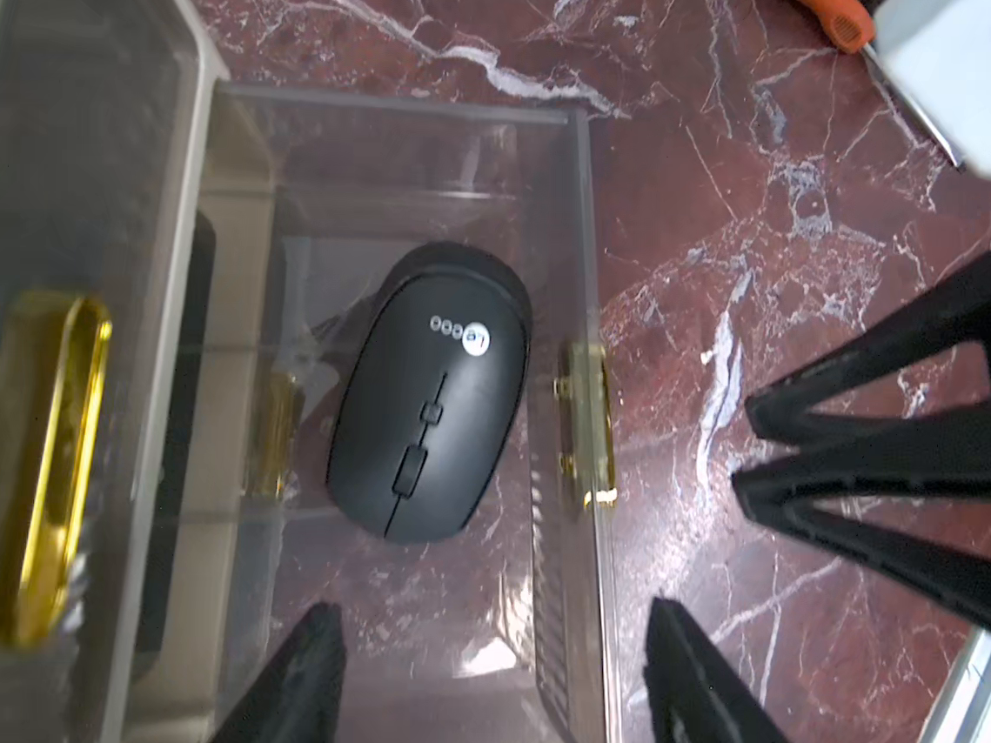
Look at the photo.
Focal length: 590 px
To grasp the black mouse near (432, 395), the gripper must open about 0.055 m.
